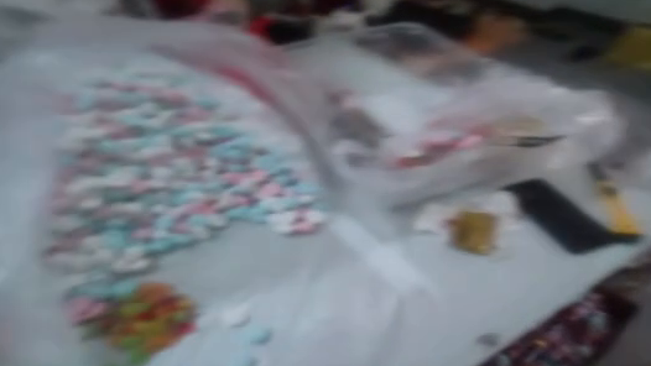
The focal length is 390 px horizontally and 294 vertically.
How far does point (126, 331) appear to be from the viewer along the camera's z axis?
42.8 cm

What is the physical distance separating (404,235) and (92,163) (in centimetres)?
42.5

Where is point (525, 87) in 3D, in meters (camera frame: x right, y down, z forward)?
(0.299, -0.184, 0.593)

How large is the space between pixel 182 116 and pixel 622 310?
2.810ft

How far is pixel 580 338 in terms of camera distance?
58.9cm

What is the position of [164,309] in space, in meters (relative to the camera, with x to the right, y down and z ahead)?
(-0.185, 0.196, 0.453)

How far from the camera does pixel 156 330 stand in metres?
0.430

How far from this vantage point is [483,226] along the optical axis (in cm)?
50.3

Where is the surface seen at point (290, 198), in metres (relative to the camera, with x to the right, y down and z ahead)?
(-0.048, 0.032, 0.571)

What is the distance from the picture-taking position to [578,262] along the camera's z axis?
47.6 centimetres

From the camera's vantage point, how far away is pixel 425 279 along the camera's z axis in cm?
46.2

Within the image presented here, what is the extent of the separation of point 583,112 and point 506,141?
0.563 feet

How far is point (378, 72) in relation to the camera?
2.895 feet

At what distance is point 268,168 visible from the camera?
59.7 cm

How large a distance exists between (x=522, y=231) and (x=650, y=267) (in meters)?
0.512

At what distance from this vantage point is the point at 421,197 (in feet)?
1.837
